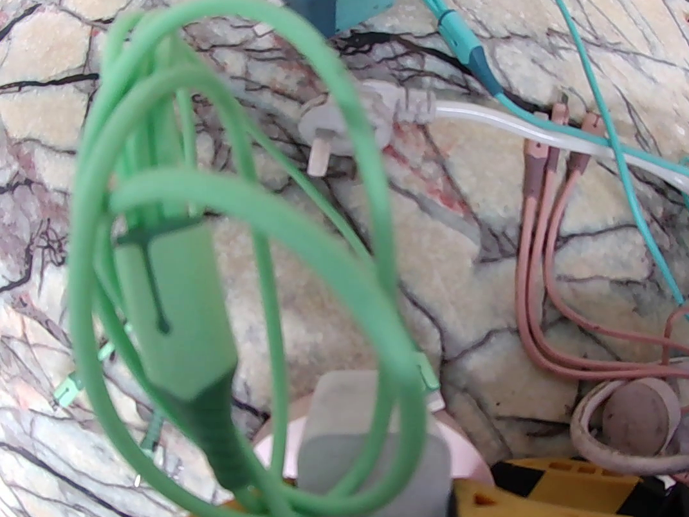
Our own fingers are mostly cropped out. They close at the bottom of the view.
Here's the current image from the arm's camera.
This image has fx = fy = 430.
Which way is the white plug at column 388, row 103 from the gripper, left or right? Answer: Right.
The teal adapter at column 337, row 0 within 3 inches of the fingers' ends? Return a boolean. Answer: False
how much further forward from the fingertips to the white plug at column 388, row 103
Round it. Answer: Roughly 4 inches.
